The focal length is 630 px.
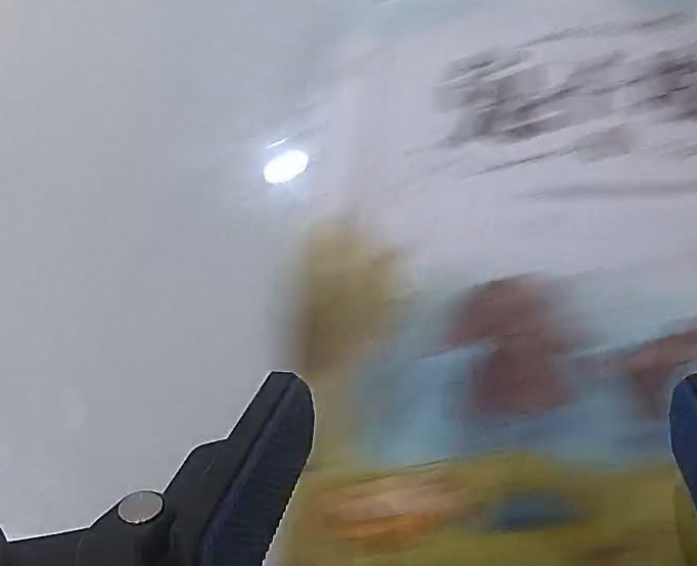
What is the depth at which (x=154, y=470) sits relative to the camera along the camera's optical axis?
0.558 feet

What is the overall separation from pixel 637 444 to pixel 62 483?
0.164 metres

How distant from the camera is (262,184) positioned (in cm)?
19.3

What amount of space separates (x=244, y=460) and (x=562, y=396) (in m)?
0.087

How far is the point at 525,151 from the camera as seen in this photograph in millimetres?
174

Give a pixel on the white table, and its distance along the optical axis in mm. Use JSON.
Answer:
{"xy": [84, 150], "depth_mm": 210}

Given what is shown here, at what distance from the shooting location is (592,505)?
137 millimetres

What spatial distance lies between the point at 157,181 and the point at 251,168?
3.3 centimetres

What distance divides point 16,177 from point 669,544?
0.240m

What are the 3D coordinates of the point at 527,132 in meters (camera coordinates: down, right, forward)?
(-0.044, 0.052, 0.176)

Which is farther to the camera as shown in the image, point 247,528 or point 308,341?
point 308,341

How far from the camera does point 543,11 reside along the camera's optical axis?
192 mm

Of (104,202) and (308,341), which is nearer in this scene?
(308,341)

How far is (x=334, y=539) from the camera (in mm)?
151

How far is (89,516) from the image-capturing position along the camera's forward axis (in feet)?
0.555

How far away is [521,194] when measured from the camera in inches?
6.69

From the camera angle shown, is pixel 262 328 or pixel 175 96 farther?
pixel 175 96

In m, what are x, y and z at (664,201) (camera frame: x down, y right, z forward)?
(-0.022, 0.087, 0.158)
